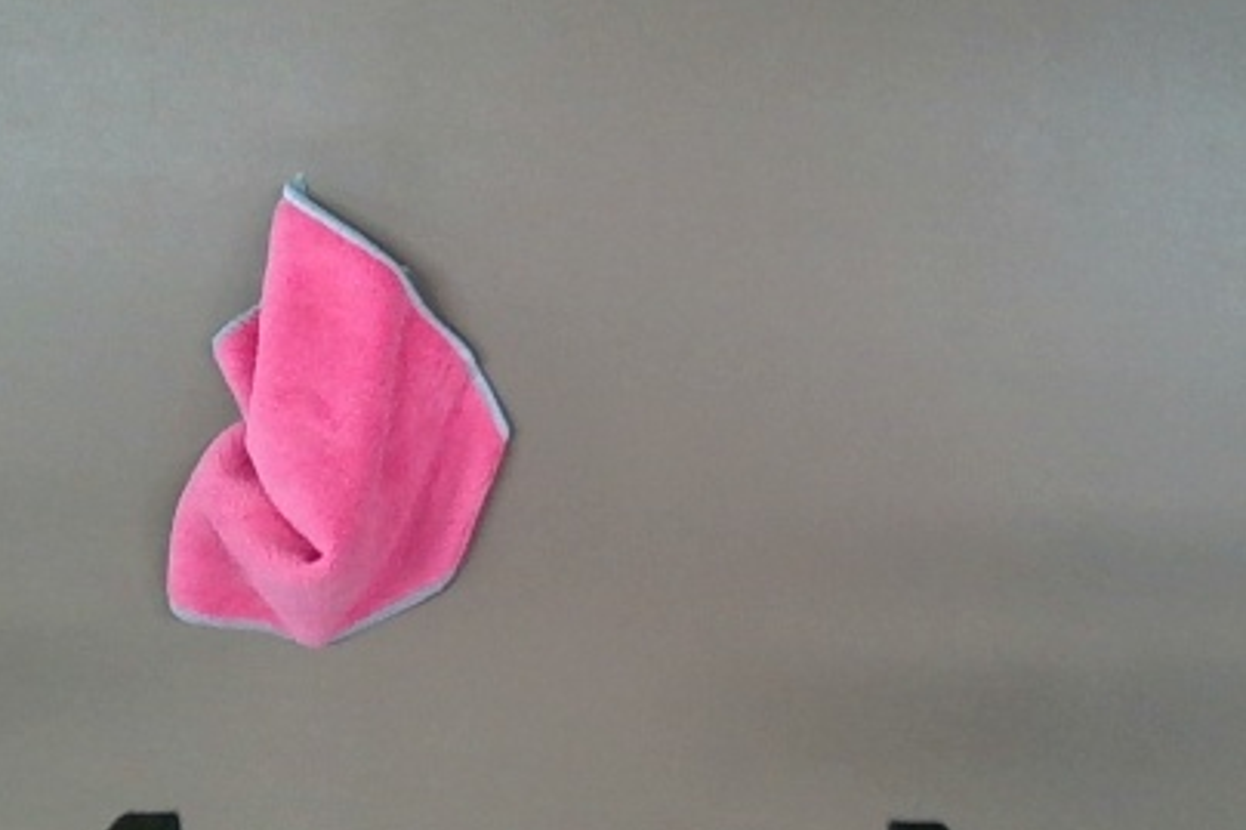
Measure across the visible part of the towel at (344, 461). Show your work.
Actual size ≈ 18.3 cm
Edges: (305, 643), (389, 257)
Size in the image = √((389 − 305)² + (643 − 257)²) = 395 px
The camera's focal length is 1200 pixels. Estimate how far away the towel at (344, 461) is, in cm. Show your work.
Depth = focal length × actual size ÷ size in the image = 1200 × 18.3 ÷ 395 = 55.6 cm
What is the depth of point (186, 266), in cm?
55.1
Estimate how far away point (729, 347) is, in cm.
56.0
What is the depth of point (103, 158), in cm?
54.4
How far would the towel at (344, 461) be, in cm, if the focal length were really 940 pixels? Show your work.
Depth = focal length × actual size ÷ size in the image = 940 × 18.3 ÷ 395 = 43.5 cm
